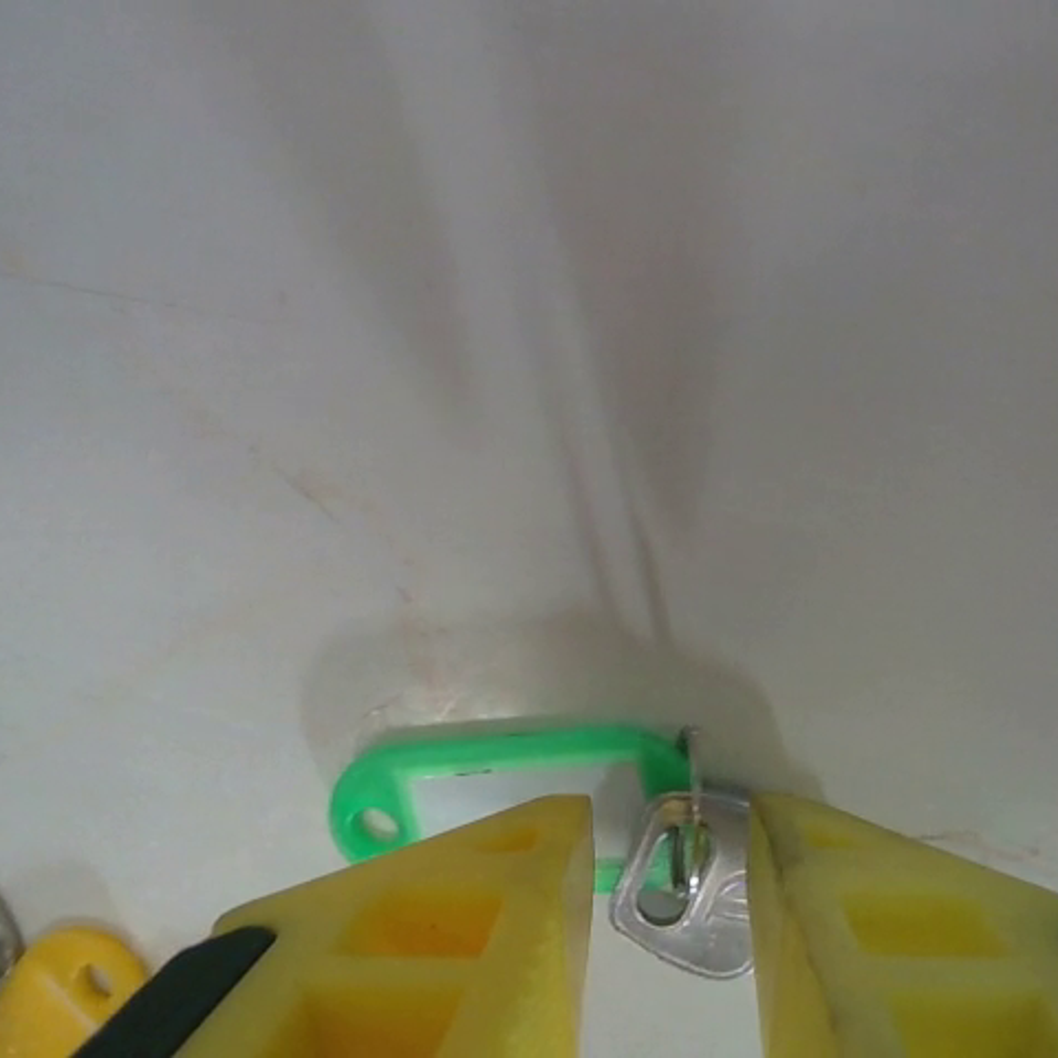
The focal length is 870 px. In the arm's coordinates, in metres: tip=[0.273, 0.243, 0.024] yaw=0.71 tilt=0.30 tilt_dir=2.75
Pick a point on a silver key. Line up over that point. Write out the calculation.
Silver key: pixel (702, 900)
Spot straight below the gripper: (682, 793)
Error right in the image ≈ 0.003 m
Error up in the image ≈ -0.015 m
Image right, in the arm's axes = (cos(yaw), sin(yaw)) = (cos(0.71), sin(0.71)) = (0.758, 0.652)
Image up, in the arm's axes = (-sin(yaw), cos(yaw)) = (-0.652, 0.758)
Move = error right * image right + error up * image up = 0.003 * (0.758, 0.652) + (-0.015) * (-0.652, 0.758) = (0.012, -0.009) m
Target = tip + move = (0.273, 0.243) + (0.012, -0.009) = (0.285, 0.234) m
Distance to move = sqrt(0.012^2 + (-0.009)^2) = 0.015 m
Lined up to begin with (within 0.02 m)? 0.015 < 0.02, so yes
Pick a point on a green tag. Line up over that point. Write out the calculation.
Green tag: pixel (521, 761)
Spot straight below the gripper: (682, 793)
Error right in the image ≈ -0.020 m
Error up in the image ≈ 0.003 m
Image right, in the arm's axes = (cos(yaw), sin(yaw)) = (cos(0.71), sin(0.71)) = (0.758, 0.652)
Image up, in the arm's axes = (-sin(yaw), cos(yaw)) = (-0.652, 0.758)
Move = error right * image right + error up * image up = -0.020 * (0.758, 0.652) + 0.003 * (-0.652, 0.758) = (-0.017, -0.011) m
Target = tip + move = (0.273, 0.243) + (-0.017, -0.011) = (0.256, 0.232) m
Distance to move = sqrt((-0.017)^2 + (-0.011)^2) = 0.02025 m
Lined up to begin with (within 0.02 m)? 0.02025 >= 0.02, so no
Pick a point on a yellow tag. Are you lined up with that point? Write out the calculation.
Yellow tag: pixel (58, 979)
Spot straight below the gripper: (682, 793)
Error right in the image ≈ -0.089 m
Error up in the image ≈ -0.037 m
Image right, in the arm's axes = (cos(yaw), sin(yaw)) = (cos(0.71), sin(0.71)) = (0.758, 0.652)
Image up, in the arm's axes = (-sin(yaw), cos(yaw)) = (-0.652, 0.758)
Move = error right * image right + error up * image up = -0.089 * (0.758, 0.652) + (-0.037) * (-0.652, 0.758) = (-0.043, -0.086) m
Target = tip + move = (0.273, 0.243) + (-0.043, -0.086) = (0.230, 0.157) m
Distance to move = sqrt((-0.043)^2 + (-0.086)^2) = 0.096 m
Lined up (within 0.02 m)? 0.096 >= 0.02, so no
